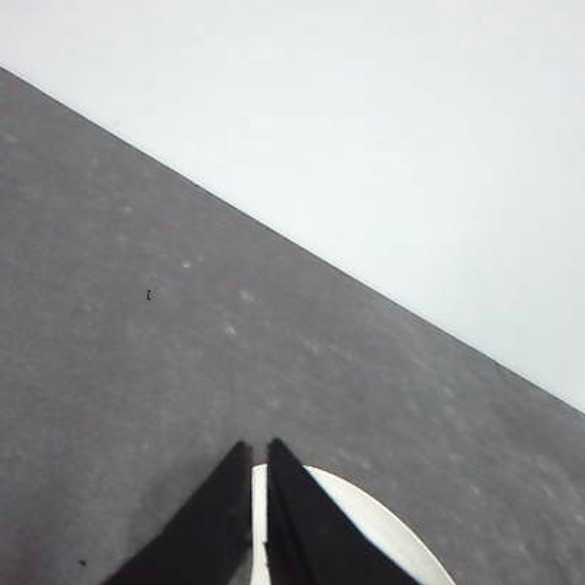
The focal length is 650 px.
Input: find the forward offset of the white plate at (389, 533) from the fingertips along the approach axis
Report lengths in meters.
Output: Roughly 0.242 m.
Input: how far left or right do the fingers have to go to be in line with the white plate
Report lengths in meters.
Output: Right 0.082 m.
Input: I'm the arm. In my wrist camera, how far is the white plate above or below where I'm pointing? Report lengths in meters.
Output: Down 0.219 m.
